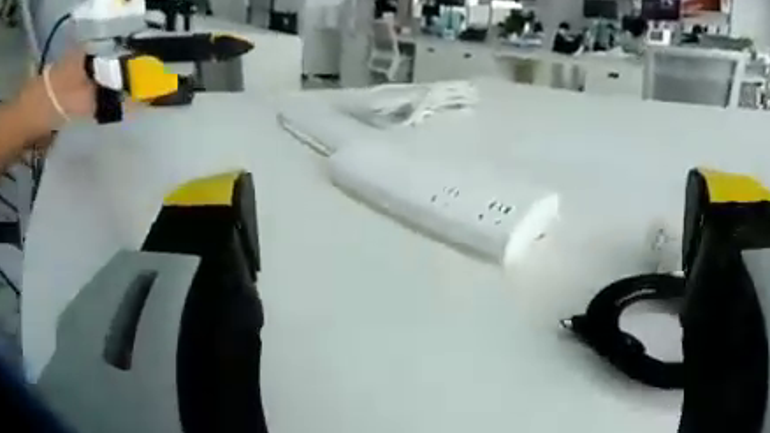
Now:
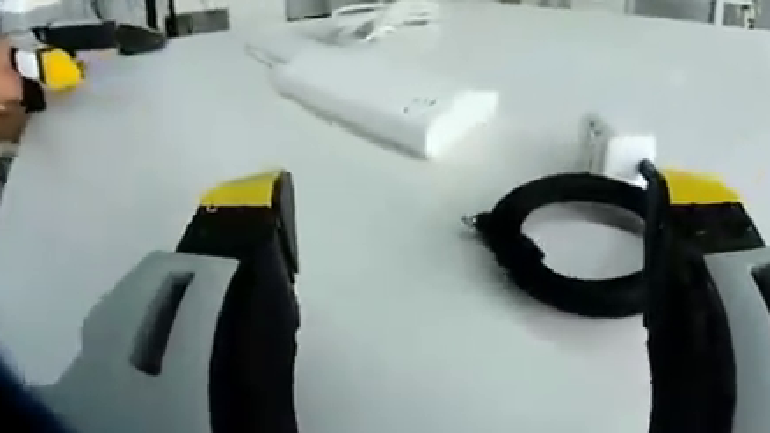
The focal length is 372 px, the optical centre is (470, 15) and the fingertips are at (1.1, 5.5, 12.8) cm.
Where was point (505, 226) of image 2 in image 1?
[602, 327]
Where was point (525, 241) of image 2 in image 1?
[626, 337]
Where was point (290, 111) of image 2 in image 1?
[346, 205]
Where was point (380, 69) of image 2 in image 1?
[437, 163]
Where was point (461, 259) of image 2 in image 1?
[562, 356]
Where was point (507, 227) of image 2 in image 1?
[605, 328]
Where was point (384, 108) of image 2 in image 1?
[456, 212]
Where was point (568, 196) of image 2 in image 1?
[653, 296]
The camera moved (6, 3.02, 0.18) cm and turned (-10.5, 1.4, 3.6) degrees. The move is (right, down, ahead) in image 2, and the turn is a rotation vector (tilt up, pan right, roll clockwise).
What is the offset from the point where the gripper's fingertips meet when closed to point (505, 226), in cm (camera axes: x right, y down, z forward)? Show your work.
Match in image 1: (602, 327)
Lens distortion: too large to triangulate
Depth ≈ 14.8 cm
Right of the camera ≈ 1.6 cm
Down from the camera ≈ 9.5 cm
From the fingertips = (right, down, depth) − fingertips = (1.6, 9.5, 14.8) − (1.1, 5.5, 12.8) = (0.5, 4.0, 2.0) cm
Between the fingers? no
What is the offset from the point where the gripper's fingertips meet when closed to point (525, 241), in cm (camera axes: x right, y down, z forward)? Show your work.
Match in image 1: (626, 337)
Lens distortion: too large to triangulate
Depth ≈ 13.4 cm
Right of the camera ≈ 2.3 cm
Down from the camera ≈ 9.5 cm
From the fingertips = (right, down, depth) − fingertips = (2.3, 9.5, 13.4) − (1.1, 5.5, 12.8) = (1.2, 4.0, 0.6) cm
Between the fingers? no
